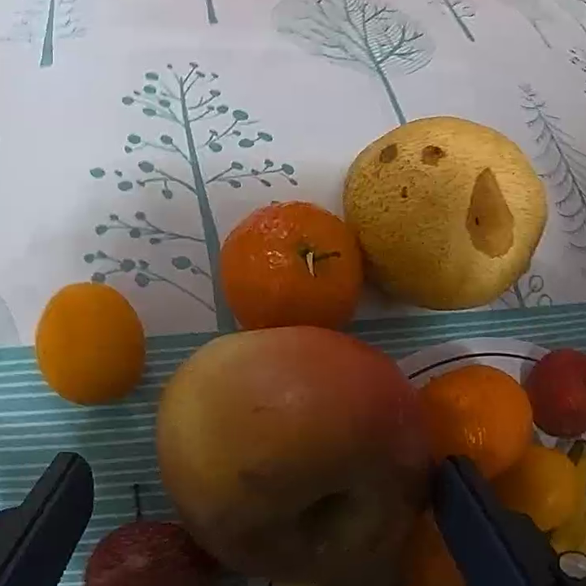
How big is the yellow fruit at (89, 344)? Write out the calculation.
Real size: about 3.3 cm
Opposite edges: (89, 283), (89, 404)
Apparent size = 404 - 283 = 121 px
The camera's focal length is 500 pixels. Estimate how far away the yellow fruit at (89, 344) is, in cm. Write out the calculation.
Distance from the camera = focal length * real size / apparent size = 500 * 3.3 / 121 = 13.6 cm
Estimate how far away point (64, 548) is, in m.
0.091
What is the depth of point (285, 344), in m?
0.107
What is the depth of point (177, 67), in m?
0.203
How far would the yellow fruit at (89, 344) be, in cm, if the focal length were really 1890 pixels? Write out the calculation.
Distance from the camera = focal length * real size / apparent size = 1890 * 3.3 / 121 = 51.5 cm
